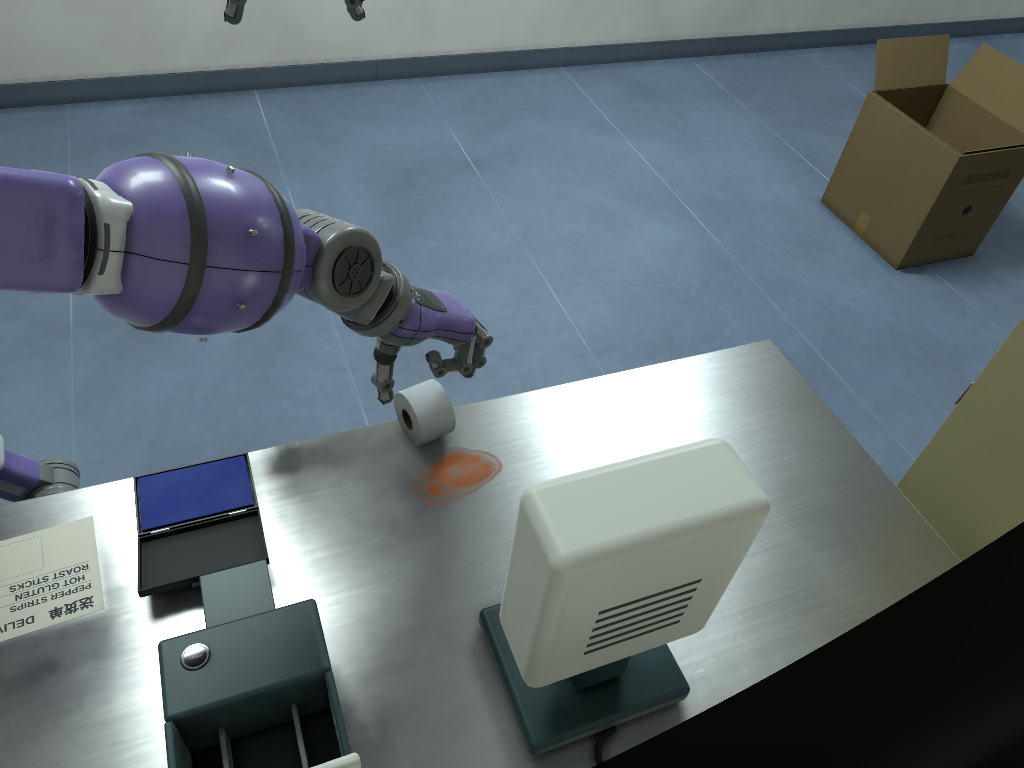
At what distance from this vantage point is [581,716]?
643 mm

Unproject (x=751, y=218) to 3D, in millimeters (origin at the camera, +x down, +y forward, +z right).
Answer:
(-618, 2927, 894)

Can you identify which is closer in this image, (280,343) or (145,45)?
(280,343)

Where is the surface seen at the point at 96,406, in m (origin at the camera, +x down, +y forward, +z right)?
(0.058, 2.004, -1.062)

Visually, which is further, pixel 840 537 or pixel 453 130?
pixel 453 130

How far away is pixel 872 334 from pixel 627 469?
228.5cm

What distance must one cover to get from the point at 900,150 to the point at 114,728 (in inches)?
111.22

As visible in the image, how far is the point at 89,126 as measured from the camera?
2918 millimetres

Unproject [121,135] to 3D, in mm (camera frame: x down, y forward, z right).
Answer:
(-918, 2897, -1442)

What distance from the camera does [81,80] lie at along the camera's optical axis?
2.974 metres

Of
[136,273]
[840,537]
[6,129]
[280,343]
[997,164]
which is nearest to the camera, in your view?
[136,273]

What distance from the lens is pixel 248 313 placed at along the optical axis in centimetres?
51.7

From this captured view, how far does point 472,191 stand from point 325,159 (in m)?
0.568

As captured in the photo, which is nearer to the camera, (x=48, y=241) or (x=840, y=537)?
(x=48, y=241)

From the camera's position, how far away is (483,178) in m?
2.937

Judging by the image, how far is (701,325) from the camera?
246.6 cm

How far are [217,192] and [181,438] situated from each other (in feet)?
5.362

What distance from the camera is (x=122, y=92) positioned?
10.027 feet

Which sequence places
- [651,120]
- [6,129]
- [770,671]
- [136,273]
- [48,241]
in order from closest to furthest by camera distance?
[48,241] → [136,273] → [770,671] → [6,129] → [651,120]

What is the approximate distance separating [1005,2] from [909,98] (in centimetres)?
236.6

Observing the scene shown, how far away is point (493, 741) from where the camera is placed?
646 mm

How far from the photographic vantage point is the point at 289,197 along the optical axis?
8.950 feet

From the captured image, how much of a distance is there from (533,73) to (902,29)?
7.204ft
